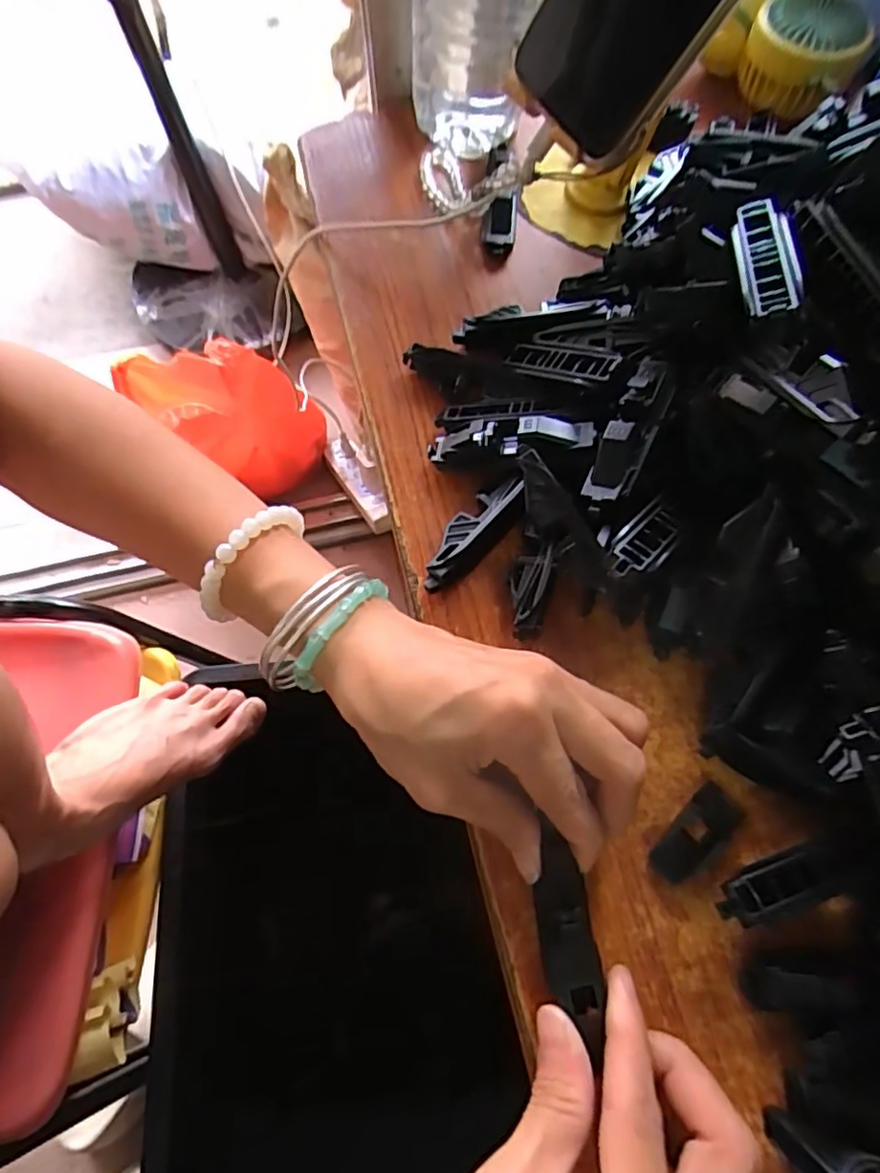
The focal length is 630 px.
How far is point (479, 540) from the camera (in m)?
0.278
